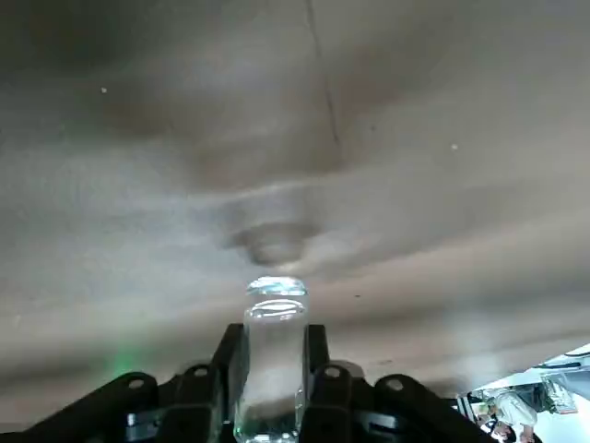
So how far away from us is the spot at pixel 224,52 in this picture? approx. 7.3 centimetres
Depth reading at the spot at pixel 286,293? approx. 15.1 centimetres
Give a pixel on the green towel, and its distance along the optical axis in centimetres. not in this picture
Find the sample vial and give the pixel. 274,361
